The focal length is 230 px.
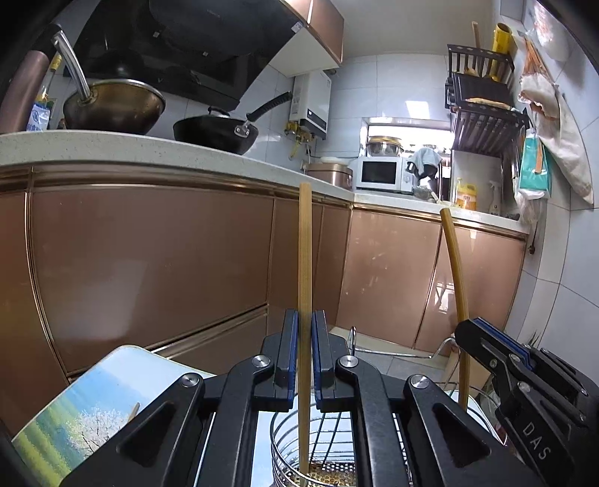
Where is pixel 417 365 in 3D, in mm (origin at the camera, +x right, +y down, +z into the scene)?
(577, 566, 980)

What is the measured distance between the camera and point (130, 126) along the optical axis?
382 mm

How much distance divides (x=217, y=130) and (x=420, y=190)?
123.8 cm

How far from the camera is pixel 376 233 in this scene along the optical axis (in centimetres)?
104.9

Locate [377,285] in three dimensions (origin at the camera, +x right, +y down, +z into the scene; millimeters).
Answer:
(356, 149, 1076)

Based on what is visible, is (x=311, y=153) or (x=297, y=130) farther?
(x=311, y=153)

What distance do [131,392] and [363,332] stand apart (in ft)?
3.661

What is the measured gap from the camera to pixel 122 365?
0.238m

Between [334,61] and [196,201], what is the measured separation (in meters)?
1.265

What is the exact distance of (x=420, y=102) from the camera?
1266mm

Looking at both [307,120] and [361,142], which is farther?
[361,142]

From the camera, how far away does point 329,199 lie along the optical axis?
2.845 ft

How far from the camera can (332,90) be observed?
5.118 ft

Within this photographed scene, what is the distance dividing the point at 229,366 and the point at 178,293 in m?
0.272

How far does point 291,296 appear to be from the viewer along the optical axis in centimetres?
76.0

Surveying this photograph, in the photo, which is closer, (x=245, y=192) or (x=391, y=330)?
(x=245, y=192)

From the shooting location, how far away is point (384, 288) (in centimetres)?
106.0

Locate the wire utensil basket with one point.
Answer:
[288, 442]
